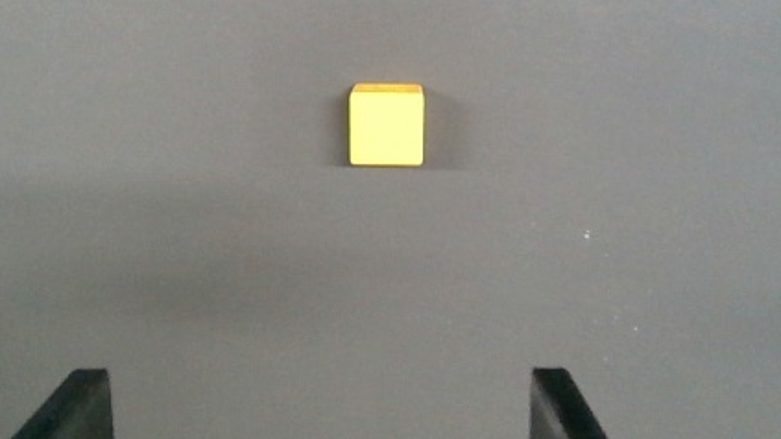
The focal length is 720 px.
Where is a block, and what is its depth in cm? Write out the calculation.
Pixel: (386, 124)
Endpoints: (386, 83), (386, 166)
Size in pixels = 166 − 83 = 83 px
Actual size ≈ 5.8 cm
Distance from the camera = focal length × actual size ÷ size in pixels = 720 × 5.8 ÷ 83 = 50.3 cm
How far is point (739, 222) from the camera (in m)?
0.54
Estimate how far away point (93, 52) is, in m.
0.54
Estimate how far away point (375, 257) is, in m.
0.56
